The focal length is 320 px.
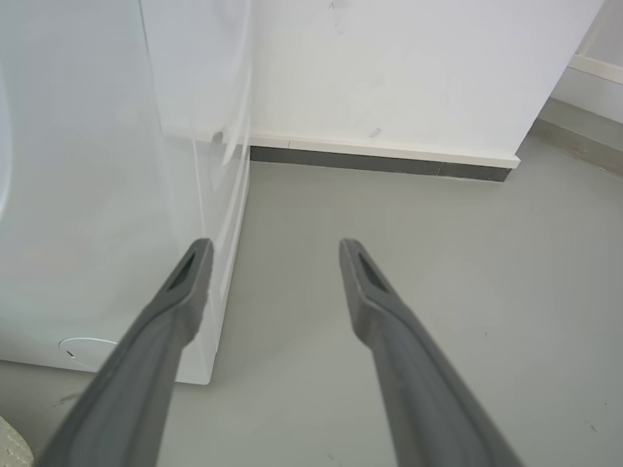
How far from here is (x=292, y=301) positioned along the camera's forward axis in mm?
558

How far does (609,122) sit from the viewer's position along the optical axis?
3.876ft

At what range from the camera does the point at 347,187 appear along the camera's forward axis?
2.702 ft

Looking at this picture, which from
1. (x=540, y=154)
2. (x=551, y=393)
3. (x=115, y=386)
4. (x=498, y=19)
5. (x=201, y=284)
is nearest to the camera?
(x=115, y=386)

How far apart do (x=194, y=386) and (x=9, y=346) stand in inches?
9.23

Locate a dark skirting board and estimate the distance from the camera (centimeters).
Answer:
(376, 159), 86.1 centimeters

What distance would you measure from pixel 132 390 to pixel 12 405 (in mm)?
509

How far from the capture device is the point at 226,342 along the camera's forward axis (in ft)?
1.591

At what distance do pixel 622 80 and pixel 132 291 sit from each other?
1524 mm

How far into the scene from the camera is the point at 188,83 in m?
0.196

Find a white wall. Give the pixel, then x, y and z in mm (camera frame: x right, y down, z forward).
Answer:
(409,65), at (208, -361, 709)

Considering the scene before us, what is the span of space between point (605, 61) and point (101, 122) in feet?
4.975

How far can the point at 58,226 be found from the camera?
0.197 m

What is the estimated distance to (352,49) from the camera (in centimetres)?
68.6

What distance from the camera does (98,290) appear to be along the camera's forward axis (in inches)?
9.88

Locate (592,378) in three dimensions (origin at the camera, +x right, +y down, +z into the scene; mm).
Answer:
(434, 225, 533)

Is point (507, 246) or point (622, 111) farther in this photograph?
point (622, 111)

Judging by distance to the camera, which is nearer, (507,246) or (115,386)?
(115,386)

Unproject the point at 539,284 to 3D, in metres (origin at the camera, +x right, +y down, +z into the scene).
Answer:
(0.436, 0.098, 0.664)
